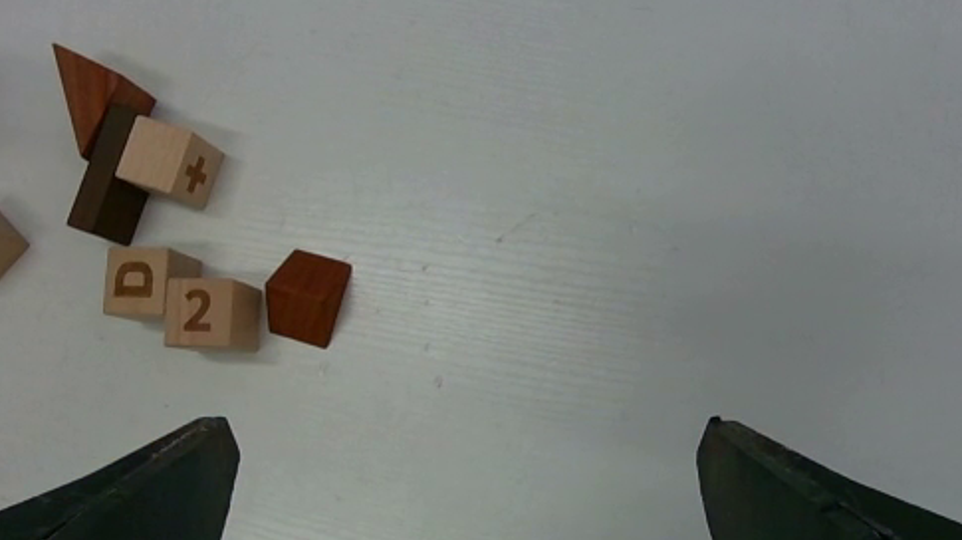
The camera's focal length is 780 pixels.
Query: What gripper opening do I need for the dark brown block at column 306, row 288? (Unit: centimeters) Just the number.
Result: 3.3
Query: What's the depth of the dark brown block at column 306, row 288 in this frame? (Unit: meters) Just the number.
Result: 0.337
